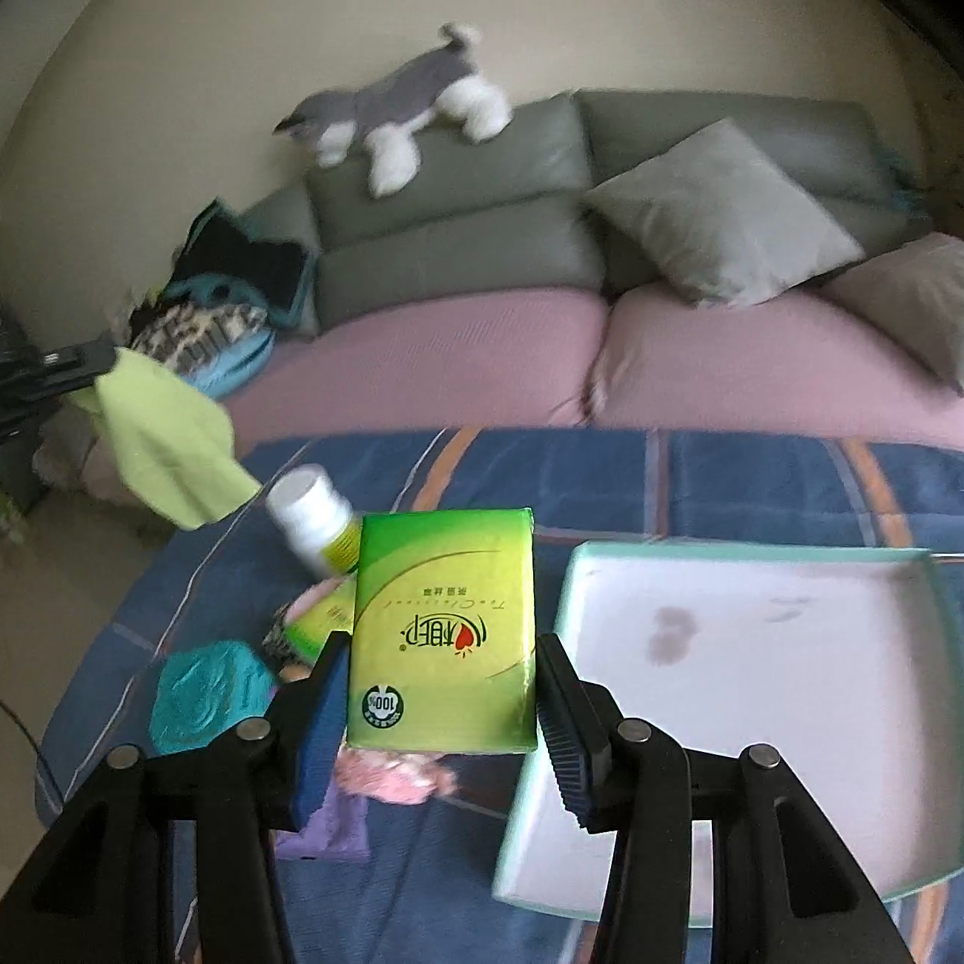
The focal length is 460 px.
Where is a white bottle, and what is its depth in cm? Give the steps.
Position in the image: (319, 523)
Edges: (288, 546), (348, 500)
Apparent size = √((348 − 288)² + (546 − 500)²) = 76 px
True size ≈ 6.2 cm
Distance = focal length × true size ÷ apparent size = 460 × 6.2 ÷ 76 = 37.5 cm
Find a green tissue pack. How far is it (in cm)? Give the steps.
Position in the image: (446, 631)
Edges: (352, 631), (534, 631)
Apparent size = 534 − 352 = 182 px
True size ≈ 4.4 cm
Distance = focal length × true size ÷ apparent size = 460 × 4.4 ÷ 182 = 11.1 cm
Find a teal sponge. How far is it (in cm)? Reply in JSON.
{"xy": [208, 694], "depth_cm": 23.5}
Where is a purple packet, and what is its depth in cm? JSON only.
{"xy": [331, 827], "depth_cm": 22.6}
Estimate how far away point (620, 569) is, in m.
0.300
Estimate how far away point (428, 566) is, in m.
0.115
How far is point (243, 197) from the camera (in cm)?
122.6
